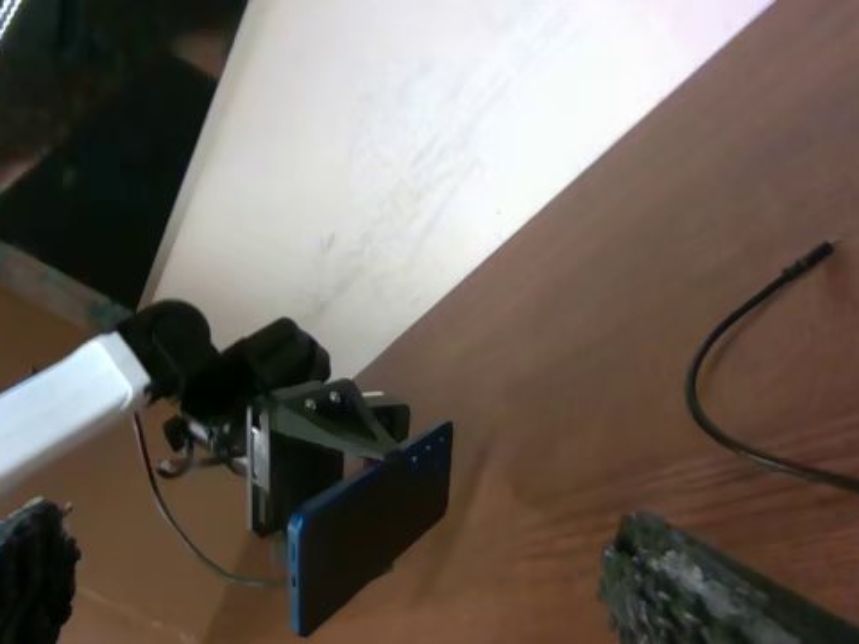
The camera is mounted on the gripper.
How far are you from the phone? Measure from the fingertips. Use centimeters. Reply in plain English.
Answer:
I estimate 24.6 centimeters.
